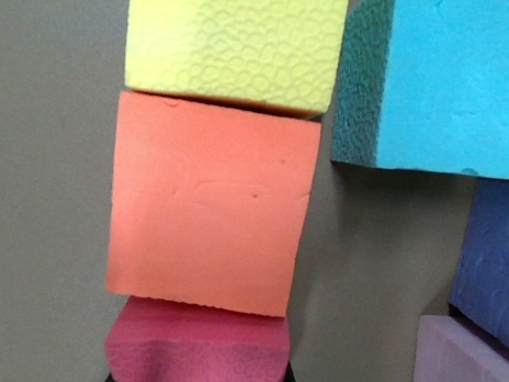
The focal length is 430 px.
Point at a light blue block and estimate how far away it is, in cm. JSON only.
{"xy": [459, 74], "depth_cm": 12.1}
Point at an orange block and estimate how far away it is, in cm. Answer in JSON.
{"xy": [212, 179], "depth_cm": 11.9}
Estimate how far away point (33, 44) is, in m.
0.176
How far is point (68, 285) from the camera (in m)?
0.194
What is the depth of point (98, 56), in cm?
17.7
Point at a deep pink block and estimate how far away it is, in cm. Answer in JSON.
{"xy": [200, 370], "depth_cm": 12.8}
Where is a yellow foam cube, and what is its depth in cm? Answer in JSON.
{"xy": [234, 31], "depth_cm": 10.9}
